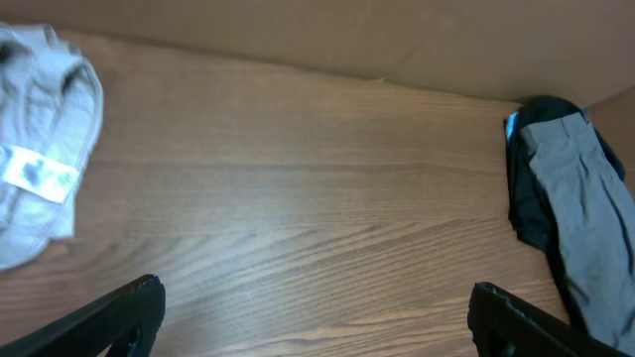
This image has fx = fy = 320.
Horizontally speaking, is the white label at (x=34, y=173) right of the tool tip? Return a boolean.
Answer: false
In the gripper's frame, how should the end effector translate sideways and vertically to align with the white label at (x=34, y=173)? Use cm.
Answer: 26.3 centimetres left and 5.2 centimetres down
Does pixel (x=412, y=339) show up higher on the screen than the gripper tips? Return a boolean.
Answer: false
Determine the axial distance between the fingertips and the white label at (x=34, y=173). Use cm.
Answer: about 19.6 centimetres
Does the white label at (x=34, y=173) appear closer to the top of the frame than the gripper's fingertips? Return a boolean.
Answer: true
